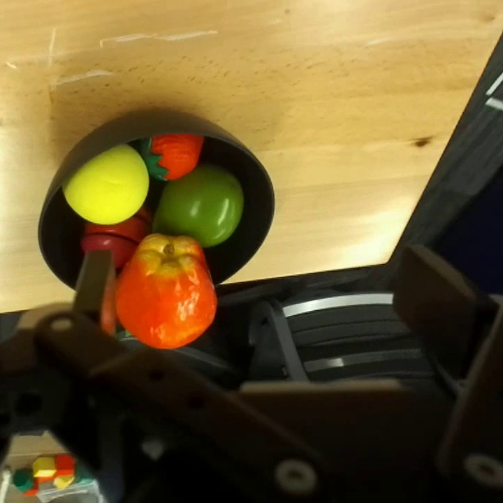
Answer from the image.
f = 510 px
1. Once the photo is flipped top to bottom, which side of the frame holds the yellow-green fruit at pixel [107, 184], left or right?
left
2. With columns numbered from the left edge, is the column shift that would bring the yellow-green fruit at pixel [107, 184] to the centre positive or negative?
positive
